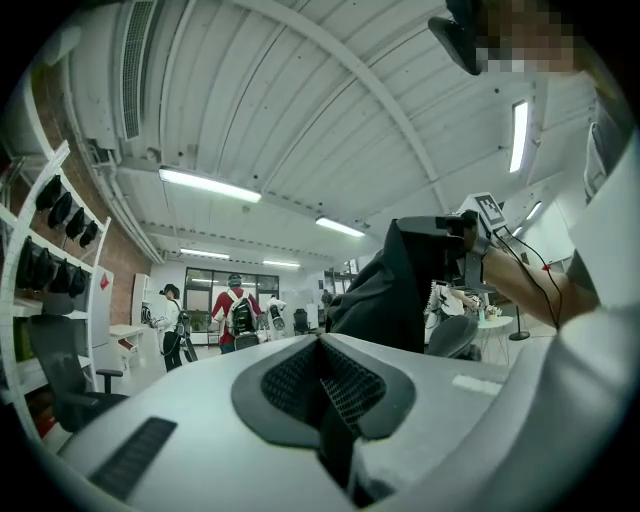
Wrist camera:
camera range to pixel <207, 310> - 406 centimetres.
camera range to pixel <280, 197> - 238 centimetres.
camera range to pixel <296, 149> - 159 centimetres.
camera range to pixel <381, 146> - 158 centimetres.
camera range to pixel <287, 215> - 294 centimetres.
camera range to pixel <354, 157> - 176 centimetres.
